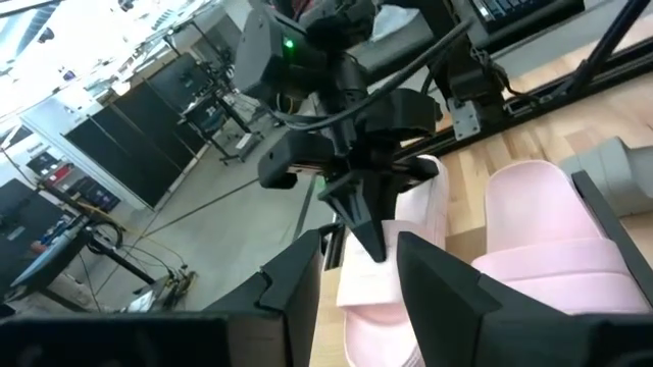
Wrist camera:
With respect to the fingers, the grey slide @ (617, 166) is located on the right.
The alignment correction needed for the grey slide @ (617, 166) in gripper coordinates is 33.6 cm to the right and 5.6 cm down.
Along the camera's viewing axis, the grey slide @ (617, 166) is 39.3 cm out.
